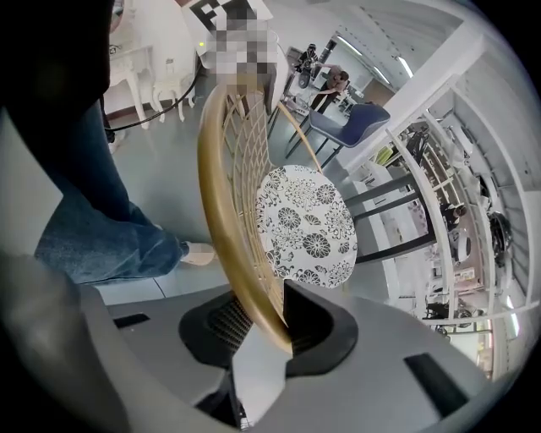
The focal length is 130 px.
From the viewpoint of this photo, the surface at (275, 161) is 1077 mm away.
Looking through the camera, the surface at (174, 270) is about 595 mm away.
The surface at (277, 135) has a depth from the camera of 1235 mm.
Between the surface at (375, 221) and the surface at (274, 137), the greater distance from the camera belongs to the surface at (375, 221).
